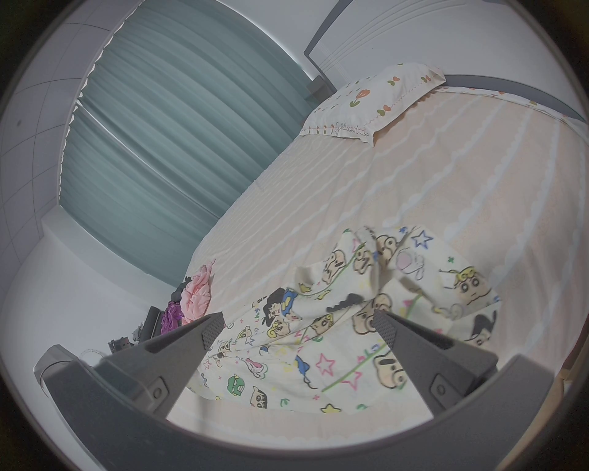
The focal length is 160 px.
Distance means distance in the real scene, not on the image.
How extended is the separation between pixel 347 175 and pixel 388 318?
1.140 feet

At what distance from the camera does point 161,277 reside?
2.037m

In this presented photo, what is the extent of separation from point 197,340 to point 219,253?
0.780 meters

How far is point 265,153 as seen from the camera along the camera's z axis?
4.621ft

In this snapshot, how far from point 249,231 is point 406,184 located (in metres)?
0.534

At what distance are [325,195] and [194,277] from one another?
0.752m

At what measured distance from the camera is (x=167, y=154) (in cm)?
117.4

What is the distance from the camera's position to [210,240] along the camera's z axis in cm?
116.1

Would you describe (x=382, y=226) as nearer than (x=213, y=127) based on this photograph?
Yes

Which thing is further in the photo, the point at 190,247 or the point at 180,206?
the point at 190,247

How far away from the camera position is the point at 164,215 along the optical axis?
1.524 metres

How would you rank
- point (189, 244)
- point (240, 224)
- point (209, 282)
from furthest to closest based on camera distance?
point (189, 244), point (240, 224), point (209, 282)

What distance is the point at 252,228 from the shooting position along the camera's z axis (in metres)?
0.604

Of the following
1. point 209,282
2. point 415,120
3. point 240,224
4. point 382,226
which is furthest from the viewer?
point 240,224

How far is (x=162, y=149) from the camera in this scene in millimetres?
1134

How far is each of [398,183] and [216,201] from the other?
1713 mm

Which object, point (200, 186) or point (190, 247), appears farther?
point (190, 247)

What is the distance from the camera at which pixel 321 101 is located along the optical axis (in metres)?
1.114

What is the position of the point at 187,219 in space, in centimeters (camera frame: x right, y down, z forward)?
(-123.6, -19.0, 162.0)

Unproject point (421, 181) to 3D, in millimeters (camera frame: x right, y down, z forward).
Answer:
(203, -86, 204)

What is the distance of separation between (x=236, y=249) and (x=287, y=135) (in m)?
1.260

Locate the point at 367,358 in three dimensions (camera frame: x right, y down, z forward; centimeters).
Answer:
(7.1, 11.8, 12.1)

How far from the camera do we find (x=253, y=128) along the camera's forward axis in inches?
49.25
